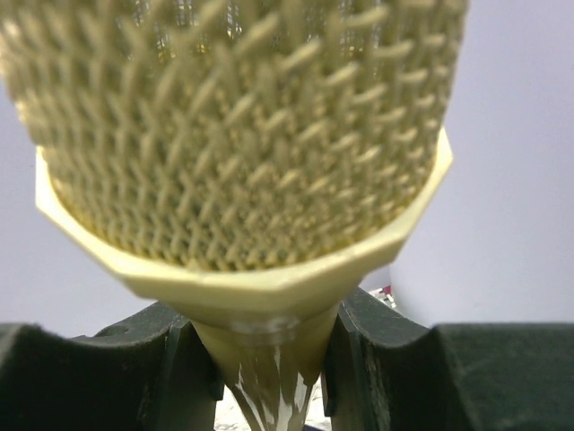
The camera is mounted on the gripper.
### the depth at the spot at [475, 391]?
I'd say 3.1 cm.

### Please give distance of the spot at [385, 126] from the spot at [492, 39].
I get 39.1 cm.

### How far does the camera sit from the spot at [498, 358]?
It's roughly 3.2 cm from the lens.

